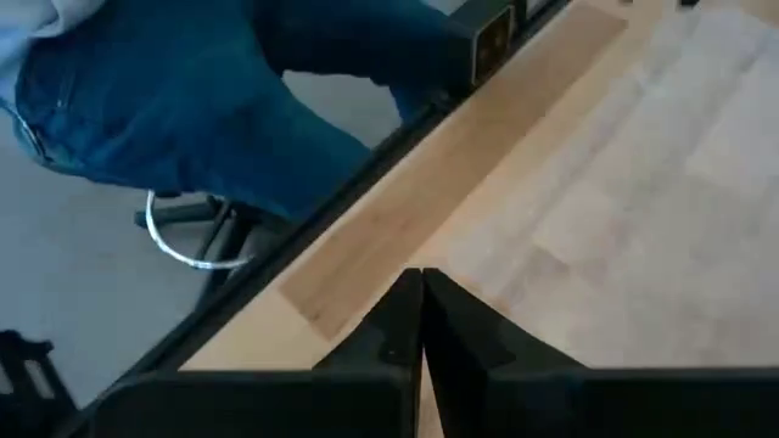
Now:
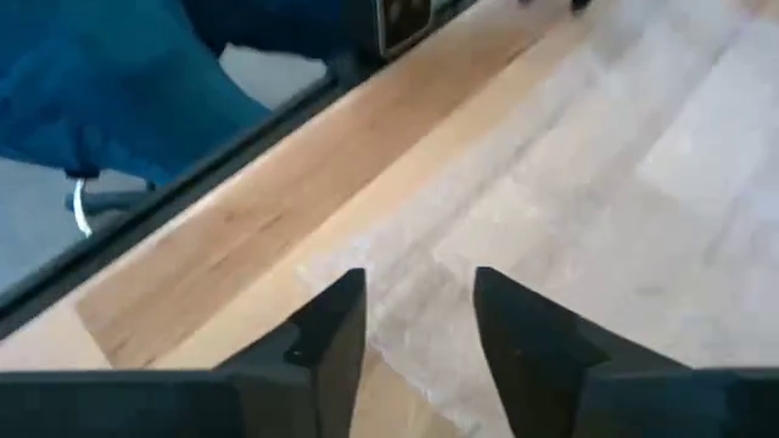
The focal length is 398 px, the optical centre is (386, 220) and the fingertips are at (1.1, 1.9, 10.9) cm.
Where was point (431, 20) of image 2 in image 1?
[506, 52]
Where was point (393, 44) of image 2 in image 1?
[479, 77]
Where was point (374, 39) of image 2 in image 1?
[469, 77]
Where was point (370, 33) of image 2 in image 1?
[467, 73]
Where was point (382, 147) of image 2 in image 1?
[480, 161]
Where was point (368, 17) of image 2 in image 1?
[461, 60]
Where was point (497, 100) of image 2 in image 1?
[564, 118]
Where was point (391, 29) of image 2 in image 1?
[479, 67]
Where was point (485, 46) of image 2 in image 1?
[551, 71]
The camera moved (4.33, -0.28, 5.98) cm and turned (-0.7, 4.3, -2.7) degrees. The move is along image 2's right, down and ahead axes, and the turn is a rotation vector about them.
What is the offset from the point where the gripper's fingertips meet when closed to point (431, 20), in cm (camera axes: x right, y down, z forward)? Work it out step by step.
In image 1: (506, 52)
Lens distortion: small
Corrected for the turn = (506, 52) rotated by (0.7, -4.3, 2.7) degrees = (482, 55)
Shift in x = 482 - 431 = 51 px
Pixels from centre = 482 - 386 = 96 px
Depth = (focal length * move right - pixels from centre * move ahead) / shift = (398 * 4.33 - 96 * 5.98) / 51 = (1723.34 - 574.08) / 51 = 1149.26 / 51 = 22.5 cm
Right of the camera = (x - centre x) * depth / focal length = (431 - 386) * 22.5 / 398 = 2.5 cm
Down from the camera = (y - centre y) * depth / focal length = (20 - 220) * 22.5 / 398 = -11.3 cm
From the fingertips = (right, down, depth) - fingertips = (2.5, -11.3, 22.5) - (1.1, 1.9, 10.9) = (1.4, -13.2, 11.6) cm
Would the fingertips close on that exact spot? no
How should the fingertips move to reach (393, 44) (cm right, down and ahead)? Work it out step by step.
In image 1: (479, 77)
Lens distortion: small
Corrected for the turn = (479, 77) rotated by (0.7, -4.3, 2.7) degrees = (455, 78)
Shift in x = 455 - 393 = 62 px
Pixels from centre = 455 - 386 = 69 px
Depth = (focal length * move right - pixels from centre * move ahead) / shift = (398 * 4.33 - 69 * 5.98) / 62 = (1723.34 - 412.62) / 62 = 1310.72 / 62 = 21.1 cm
Right of the camera = (x - centre x) * depth / focal length = (393 - 386) * 21.1 / 398 = 0.4 cm
Down from the camera = (y - centre y) * depth / focal length = (44 - 220) * 21.1 / 398 = -9.3 cm
From the fingertips = (right, down, depth) - fingertips = (0.4, -9.3, 21.1) - (1.1, 1.9, 10.9) = (-0.7, -11.2, 10.2) cm
Would the fingertips close on that exact spot? no
